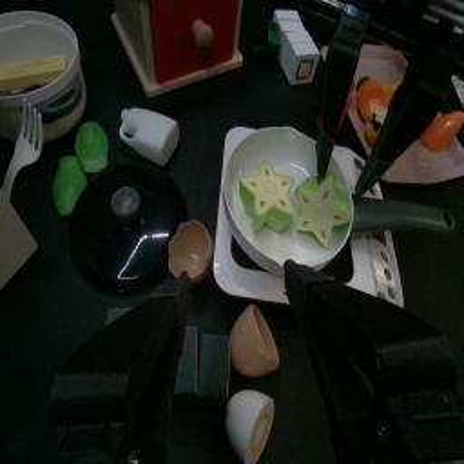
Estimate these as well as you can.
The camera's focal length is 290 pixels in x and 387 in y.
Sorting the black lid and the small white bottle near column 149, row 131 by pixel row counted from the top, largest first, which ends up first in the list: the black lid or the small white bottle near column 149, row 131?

The black lid.

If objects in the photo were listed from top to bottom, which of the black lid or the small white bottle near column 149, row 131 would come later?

The black lid.

